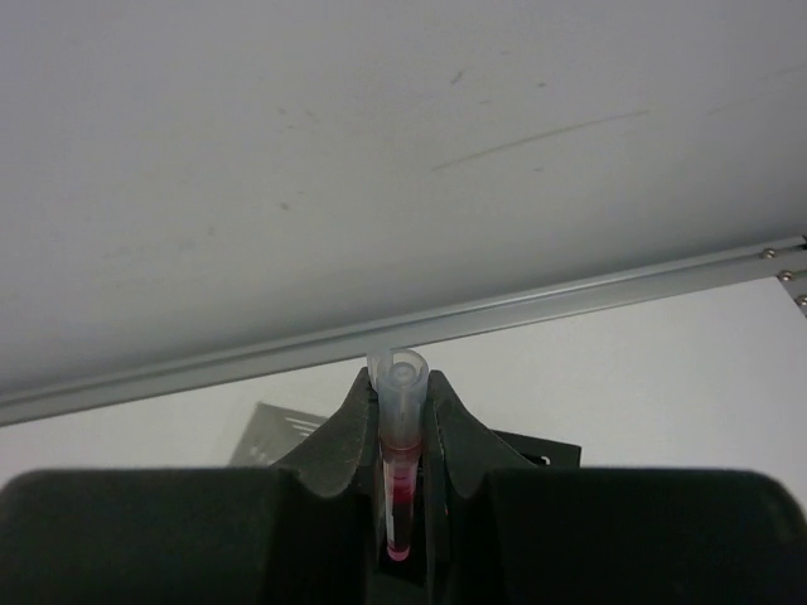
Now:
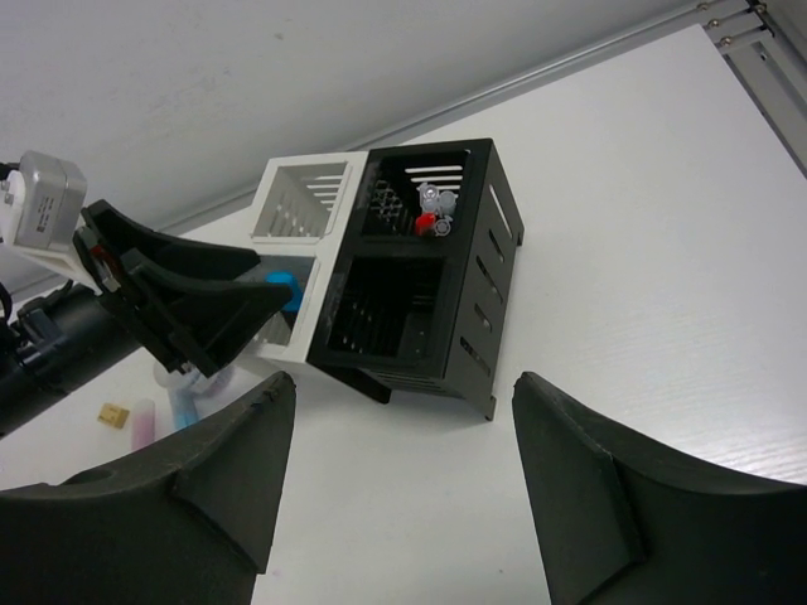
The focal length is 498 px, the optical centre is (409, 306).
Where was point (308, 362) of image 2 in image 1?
out of view
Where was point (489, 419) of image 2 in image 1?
out of view
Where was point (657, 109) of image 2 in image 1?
[737, 376]
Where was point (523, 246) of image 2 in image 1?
hidden
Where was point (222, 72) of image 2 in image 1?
[203, 233]
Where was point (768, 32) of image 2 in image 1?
out of view
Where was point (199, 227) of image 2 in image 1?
[134, 400]
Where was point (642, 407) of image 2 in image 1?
out of view
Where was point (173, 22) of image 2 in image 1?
[153, 173]
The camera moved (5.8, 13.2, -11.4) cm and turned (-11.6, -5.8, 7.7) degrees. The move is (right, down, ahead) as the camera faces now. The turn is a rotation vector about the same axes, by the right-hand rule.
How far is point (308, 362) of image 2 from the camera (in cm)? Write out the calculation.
Same point in image 1: out of view, so can't triangulate
Depth ≈ 35.4 cm
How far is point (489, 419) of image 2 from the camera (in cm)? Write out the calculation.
Same point in image 1: out of view, so can't triangulate
Depth ≈ 41.0 cm
